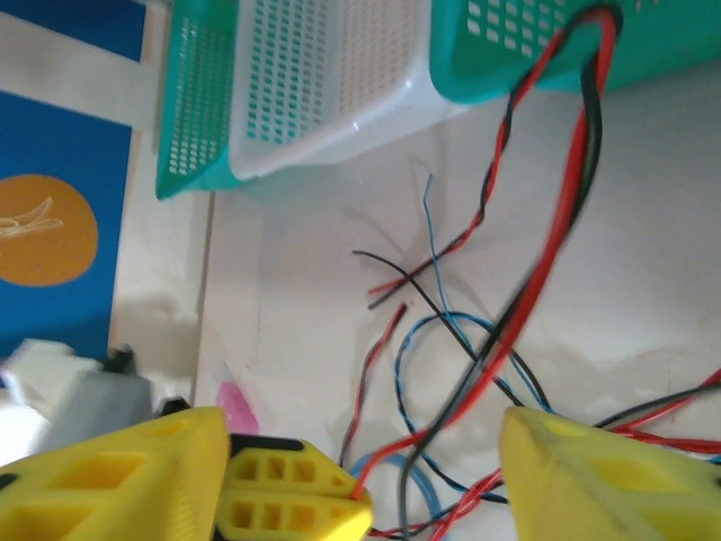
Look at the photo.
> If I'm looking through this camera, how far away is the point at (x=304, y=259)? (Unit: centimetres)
51.1 cm
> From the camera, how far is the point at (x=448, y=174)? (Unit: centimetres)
35.9 cm
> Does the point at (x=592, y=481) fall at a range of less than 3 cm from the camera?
No
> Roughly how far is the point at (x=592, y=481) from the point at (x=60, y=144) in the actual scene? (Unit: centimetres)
79.2 cm
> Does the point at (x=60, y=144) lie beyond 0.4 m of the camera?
Yes
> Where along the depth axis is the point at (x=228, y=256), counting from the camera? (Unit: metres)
0.682 m
